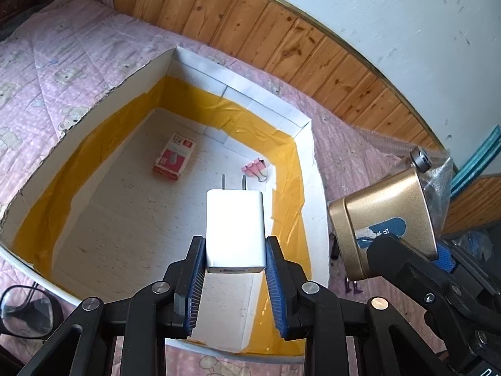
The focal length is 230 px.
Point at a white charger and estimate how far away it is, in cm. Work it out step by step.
Pixel: (234, 212)
Edge pixels: (234, 190), (236, 273)
Apparent span = sqrt((236 - 234)^2 + (273 - 190)^2) = 83 px
Real span ≈ 4.3 cm
Distance = focal length * real span / apparent span = 230 * 4.3 / 83 = 11.9 cm
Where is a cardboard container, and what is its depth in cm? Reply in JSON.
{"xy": [95, 224], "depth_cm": 22.2}
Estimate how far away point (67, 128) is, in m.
0.265
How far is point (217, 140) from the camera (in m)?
0.383
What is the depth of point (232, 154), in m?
0.382
